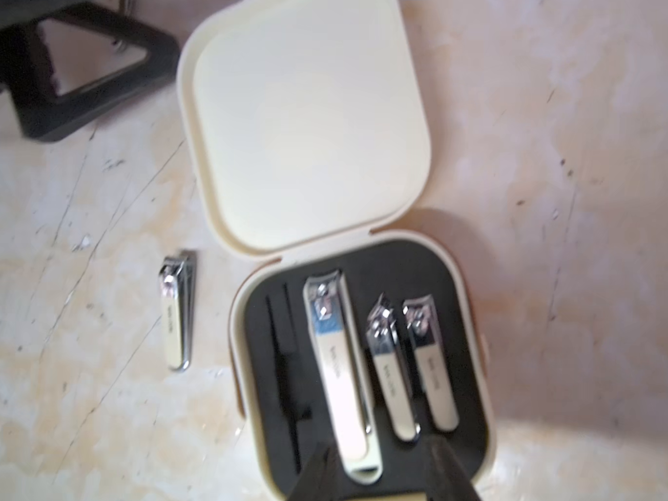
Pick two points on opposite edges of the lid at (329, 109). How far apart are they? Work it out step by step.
Physical size ≈ 11.3 cm
Edges: (189, 142), (418, 89)
Size in pixels = √((418 - 189)² + (142 - 89)²) = 235 px
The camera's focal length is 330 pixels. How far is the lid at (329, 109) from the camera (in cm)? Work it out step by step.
Depth = focal length × physical size / size in pixels = 330 × 11.3 / 235 = 15.9 cm
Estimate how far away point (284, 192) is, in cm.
15.8
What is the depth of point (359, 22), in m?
0.151
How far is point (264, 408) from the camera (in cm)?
15.4
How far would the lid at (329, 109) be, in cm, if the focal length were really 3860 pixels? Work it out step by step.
Depth = focal length × physical size / size in pixels = 3860 × 11.3 / 235 = 185.6 cm
